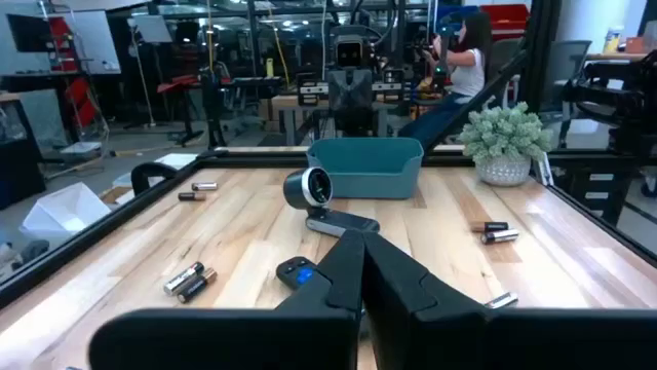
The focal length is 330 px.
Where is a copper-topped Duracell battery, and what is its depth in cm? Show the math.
Location: (192, 271)
Endpoints: (166, 292), (202, 264)
Size in pixels = √((202 − 166)² + (292 − 264)²) = 46 px
True size ≈ 5.0 cm
Distance = focal length × true size / size in pixels = 330 × 5.0 / 46 = 35.9 cm
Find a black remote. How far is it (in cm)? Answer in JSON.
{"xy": [295, 271], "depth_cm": 36.6}
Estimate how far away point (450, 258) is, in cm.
41.5
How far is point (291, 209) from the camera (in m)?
0.562
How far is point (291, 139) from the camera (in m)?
2.146
